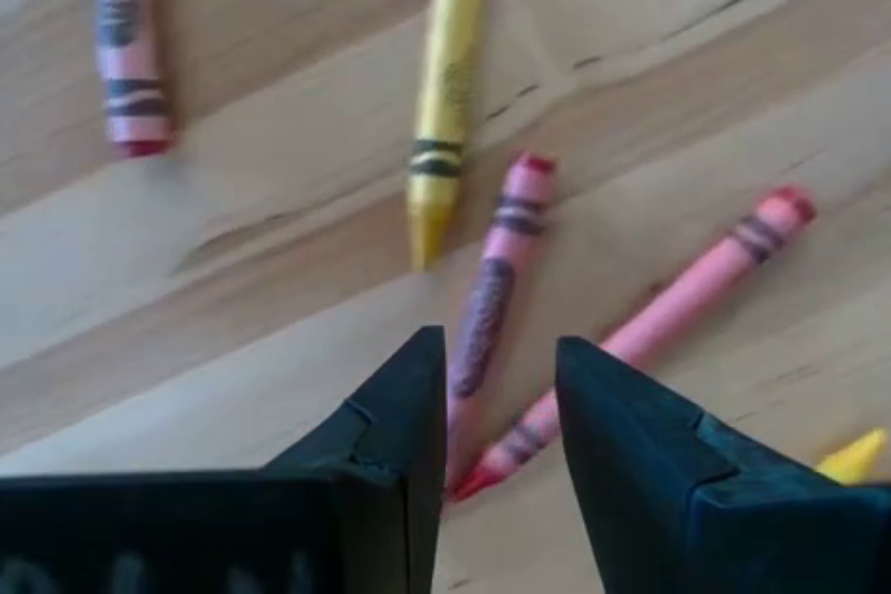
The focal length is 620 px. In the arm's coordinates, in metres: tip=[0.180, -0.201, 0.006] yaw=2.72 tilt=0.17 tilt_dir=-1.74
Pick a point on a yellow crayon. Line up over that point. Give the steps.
Yellow crayon: pixel (444, 101)
Going straight down, the gripper lands at: (513, 327)
Error right in the picture ≈ -0.013 m
Error up in the picture ≈ 0.044 m
Picture right, in the arm's axes = (cos(yaw), sin(yaw)) = (cos(2.72), sin(2.72)) = (-0.912, 0.409)
Picture up, in the arm's axes = (-sin(yaw), cos(yaw)) = (-0.409, -0.912)
Move = error right * picture right + error up * picture up = -0.013 * (-0.912, 0.409) + 0.044 * (-0.409, -0.912) = (-0.006, -0.045) m
New position = tip + move = (0.180, -0.201) + (-0.006, -0.045) = (0.174, -0.246) m
Length of the move = sqrt((-0.006)^2 + (-0.045)^2) = 0.045 m
Lined up to begin with (within 0.02 m)? 0.045 >= 0.02, so no
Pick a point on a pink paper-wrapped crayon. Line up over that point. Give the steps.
Pink paper-wrapped crayon: pixel (516, 225)
Going straight down, the gripper lands at: (513, 327)
Error right in the picture ≈ 0.000 m
Error up in the picture ≈ 0.021 m
Picture right, in the arm's axes = (cos(yaw), sin(yaw)) = (cos(2.72), sin(2.72)) = (-0.912, 0.409)
Picture up, in the arm's axes = (-sin(yaw), cos(yaw)) = (-0.409, -0.912)
Move = error right * picture right + error up * picture up = 0.000 * (-0.912, 0.409) + 0.021 * (-0.409, -0.912) = (-0.009, -0.019) m
New position = tip + move = (0.180, -0.201) + (-0.009, -0.019) = (0.171, -0.220) m
Length of the move = sqrt((-0.009)^2 + (-0.019)^2) = 0.021 m
Lined up to begin with (within 0.02 m)? 0.021 >= 0.02, so no
